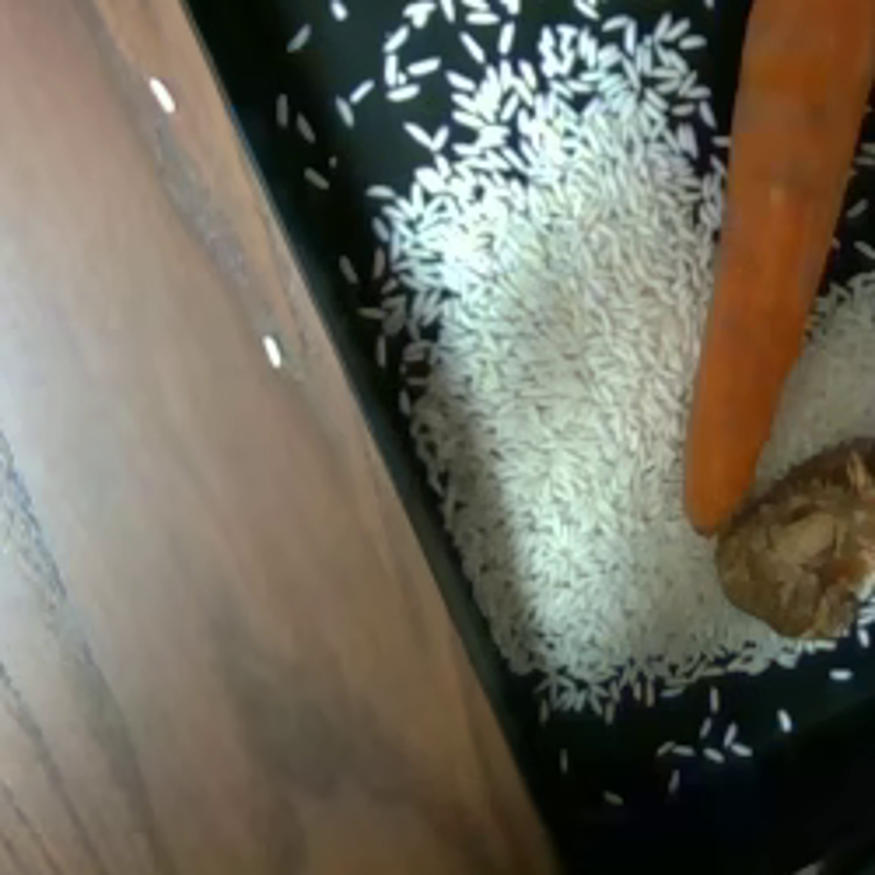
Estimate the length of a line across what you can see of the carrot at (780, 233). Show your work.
Physical size ~ 2.3 cm
Edge pixels: (727, 221), (829, 245)
Apparent size = sqrt((829 - 727)**2 + (245 - 221)**2) = 105 px
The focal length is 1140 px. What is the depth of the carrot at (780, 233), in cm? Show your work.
Depth = focal length * physical size / apparent size = 1140 * 2.3 / 105 = 25.0 cm
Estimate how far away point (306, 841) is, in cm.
28.5
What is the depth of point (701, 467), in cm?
27.1
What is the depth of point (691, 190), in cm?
26.2
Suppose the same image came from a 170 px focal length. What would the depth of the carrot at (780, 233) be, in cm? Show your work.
Depth = focal length * physical size / apparent size = 170 * 2.3 / 105 = 3.7 cm
